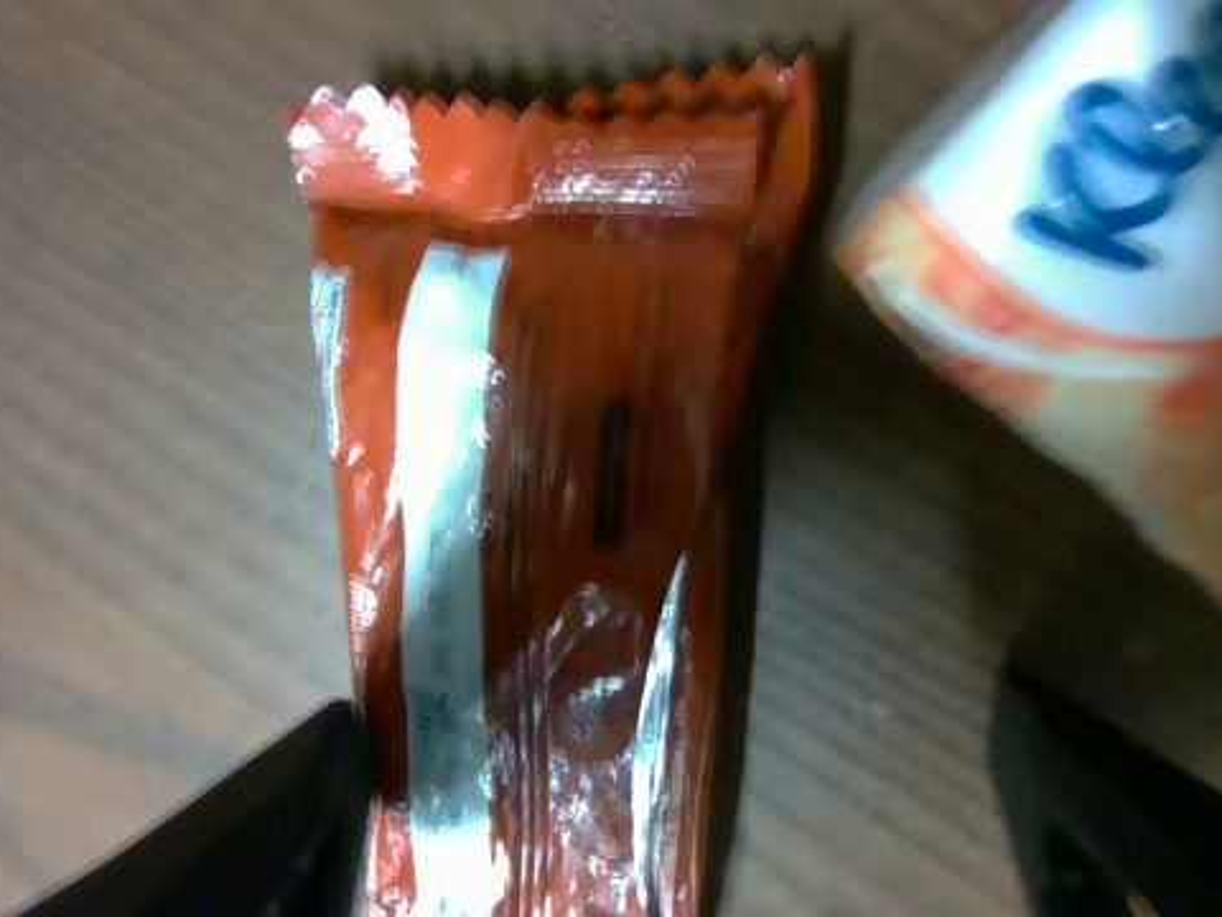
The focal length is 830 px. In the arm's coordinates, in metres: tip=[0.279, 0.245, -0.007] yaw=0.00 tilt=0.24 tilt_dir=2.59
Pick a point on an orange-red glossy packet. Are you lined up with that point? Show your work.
Orange-red glossy packet: at (553, 243)
Going straight down, the gripper lands at: (665, 758)
Error right in the picture ≈ -0.009 m
Error up in the picture ≈ 0.057 m
Picture right, in the arm's axes = (cos(yaw), sin(yaw)) = (cos(0.00), sin(0.00)) = (1.000, 0.000)
Picture up, in the arm's axes = (-sin(yaw), cos(yaw)) = (0.000, 1.000)
Move = error right * picture right + error up * picture up = -0.009 * (1.000, 0.000) + 0.057 * (0.000, 1.000) = (-0.009, 0.057) m
Goal = tip + move = (0.279, 0.245) + (-0.009, 0.057) = (0.270, 0.302) m
Distance to move = sqrt((-0.009)^2 + 0.057^2) = 0.058 m
Lined up (within 0.02 m)? 0.058 >= 0.02, so no
